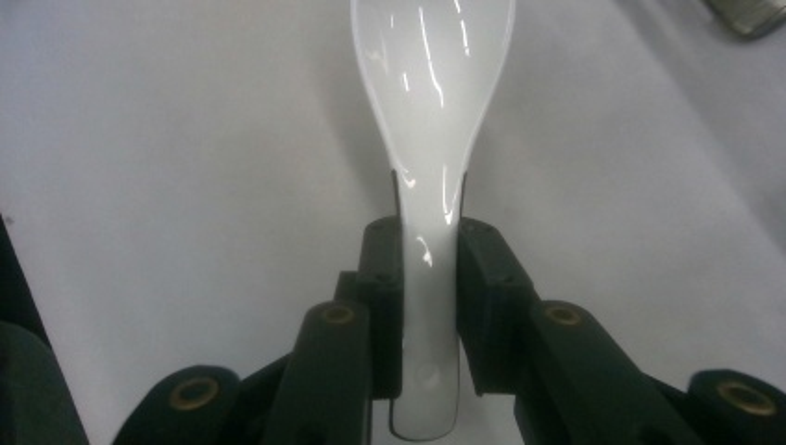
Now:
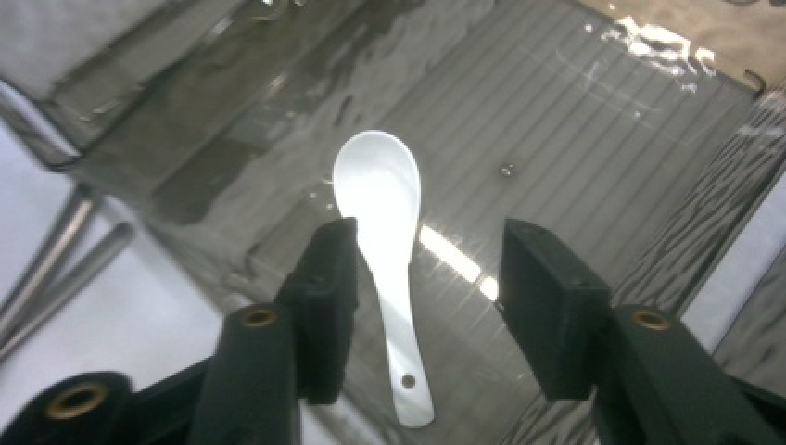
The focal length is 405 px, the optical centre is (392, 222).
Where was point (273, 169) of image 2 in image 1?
out of view
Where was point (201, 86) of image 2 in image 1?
out of view
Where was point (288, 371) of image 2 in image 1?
on the gripper
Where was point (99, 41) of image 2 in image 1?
out of view
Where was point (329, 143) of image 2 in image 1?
out of view
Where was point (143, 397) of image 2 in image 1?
on the gripper
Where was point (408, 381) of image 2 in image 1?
moved
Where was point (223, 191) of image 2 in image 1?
out of view
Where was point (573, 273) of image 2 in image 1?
on the gripper
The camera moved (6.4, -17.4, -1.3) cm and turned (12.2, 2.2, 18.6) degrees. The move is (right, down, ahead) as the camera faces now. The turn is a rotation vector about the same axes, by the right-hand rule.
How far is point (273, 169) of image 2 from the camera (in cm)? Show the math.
In image 1: out of view, so can't triangulate
Depth by eye ≈ 22.8 cm
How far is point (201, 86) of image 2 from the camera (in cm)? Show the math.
In image 1: out of view, so can't triangulate
Depth by eye ≈ 17.2 cm
